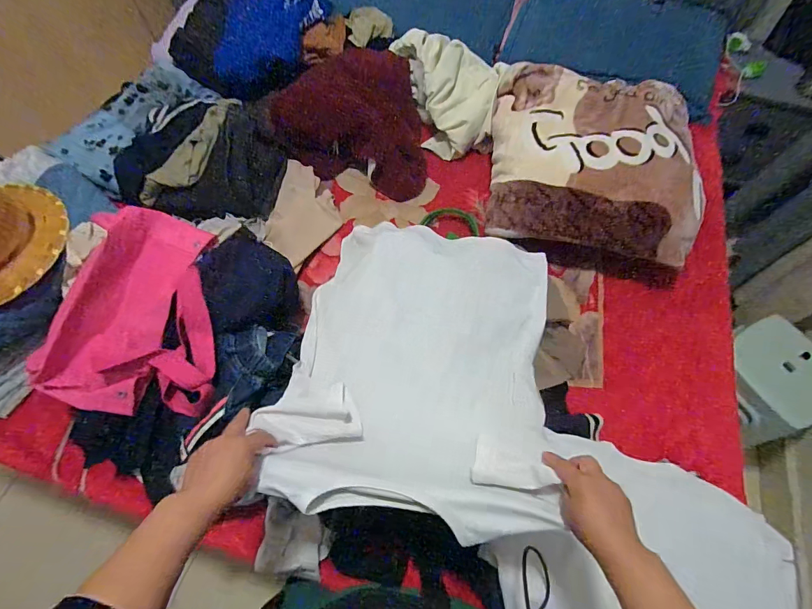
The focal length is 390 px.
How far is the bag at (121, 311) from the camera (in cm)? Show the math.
Edges: (126, 206), (126, 416)
Physical span ~ 36.2 cm
Apparent span = 416 - 206 = 210 px
Depth = focal length * physical span / apparent span = 390 * 36.2 / 210 = 67.2 cm
